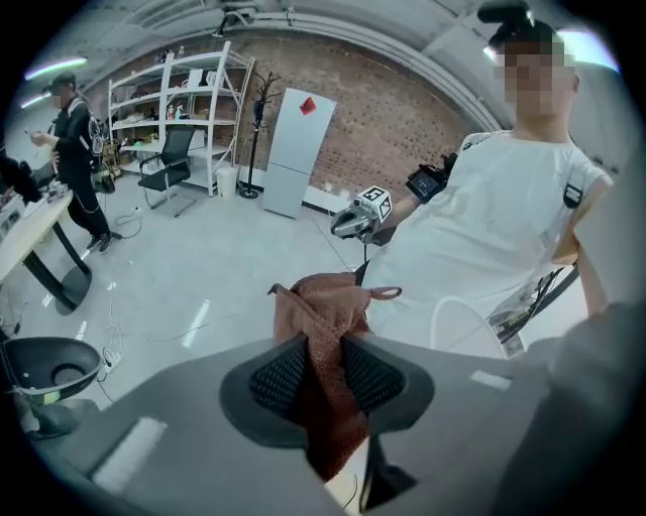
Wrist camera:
Tell me how far into the scene the spot at pixel (228,186) sits, measured from the camera. (Unit: feet)
6.0
Tell me how far into the scene the spot at pixel (346,250) sits, measured from the camera. (Unit: feet)
6.4
Tell me how far into the scene the spot at pixel (204,237) sits, measured from the camera. (Unit: feet)
4.4
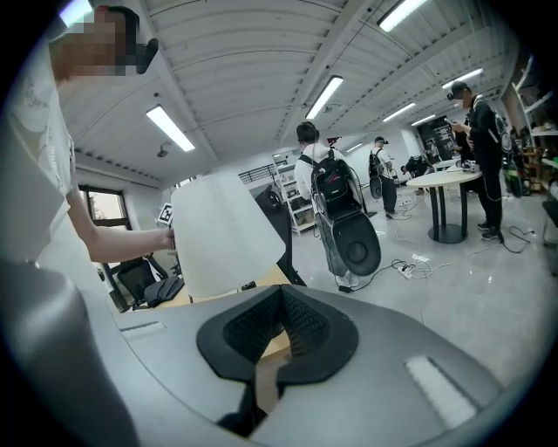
Tell me how far into the scene the shade at (224,234) sits, measured from the camera. (Unit: feet)
0.6
Tell me how far into the scene the spot at pixel (290,125) sits, measured from the camera. (Unit: feet)
9.1
Tell me how far into the scene the spot at pixel (185,137) sits, measured from the camera. (Unit: feet)
5.2
